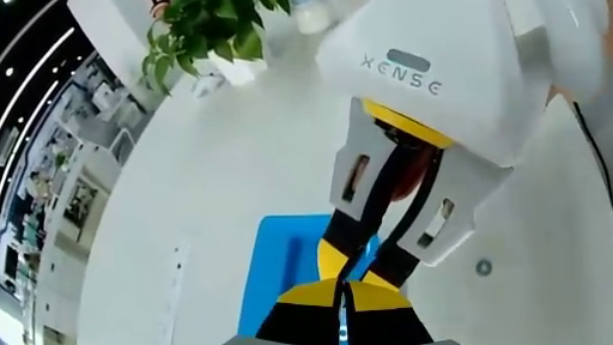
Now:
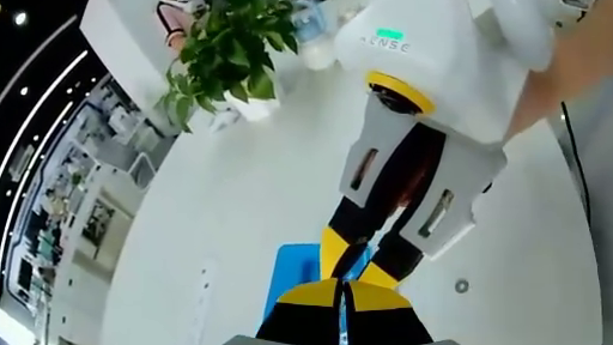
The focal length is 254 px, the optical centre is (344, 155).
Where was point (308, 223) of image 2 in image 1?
[295, 195]
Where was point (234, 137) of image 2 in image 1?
[217, 102]
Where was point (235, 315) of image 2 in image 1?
[211, 298]
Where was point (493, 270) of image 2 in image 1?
[514, 247]
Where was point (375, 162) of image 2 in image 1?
moved
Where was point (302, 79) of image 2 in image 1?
[292, 43]
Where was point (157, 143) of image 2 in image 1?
[139, 119]
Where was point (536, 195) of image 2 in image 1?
[554, 167]
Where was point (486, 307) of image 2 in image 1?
[507, 290]
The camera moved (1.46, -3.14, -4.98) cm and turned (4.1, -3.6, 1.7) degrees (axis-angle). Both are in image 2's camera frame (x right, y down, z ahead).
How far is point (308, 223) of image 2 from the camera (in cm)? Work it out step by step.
Same point in image 1: (295, 195)
Lens distortion: small
Corrected for the turn = (295, 195) rotated by (-4.1, 3.6, -1.7) degrees = (312, 215)
Shift in y = 215 - 223 = -8 px, too small to triangulate
Estimated depth ≈ 38.9 cm
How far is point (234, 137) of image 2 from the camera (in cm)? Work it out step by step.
Same point in image 1: (217, 102)
Lens distortion: too large to triangulate
Estimated depth ≈ 67.7 cm
